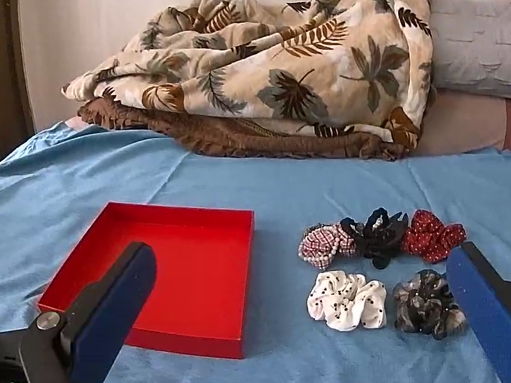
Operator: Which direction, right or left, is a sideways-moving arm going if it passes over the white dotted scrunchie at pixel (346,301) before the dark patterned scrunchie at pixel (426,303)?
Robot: Right.
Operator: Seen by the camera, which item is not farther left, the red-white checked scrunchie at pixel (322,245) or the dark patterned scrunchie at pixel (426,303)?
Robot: The dark patterned scrunchie.
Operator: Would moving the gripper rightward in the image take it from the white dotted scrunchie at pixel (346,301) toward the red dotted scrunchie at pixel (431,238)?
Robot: Yes.
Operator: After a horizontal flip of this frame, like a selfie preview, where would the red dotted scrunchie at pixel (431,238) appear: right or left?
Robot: Left.
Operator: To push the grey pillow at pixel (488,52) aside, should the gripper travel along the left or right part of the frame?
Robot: Right.
